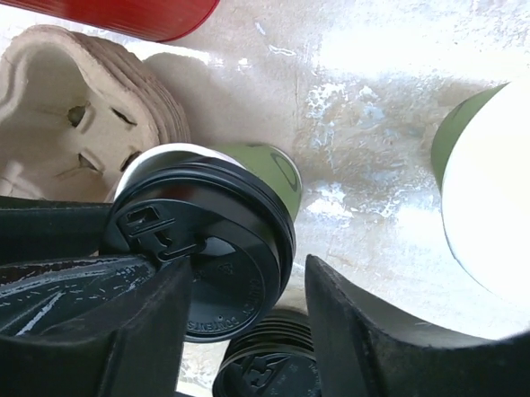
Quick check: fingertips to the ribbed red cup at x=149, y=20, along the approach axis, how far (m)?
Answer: 0.127 m from the fingertips.
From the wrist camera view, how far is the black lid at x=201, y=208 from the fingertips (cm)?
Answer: Roughly 3.3 cm.
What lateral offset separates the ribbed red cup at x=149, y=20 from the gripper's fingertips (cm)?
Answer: Around 5.4 cm to the left.
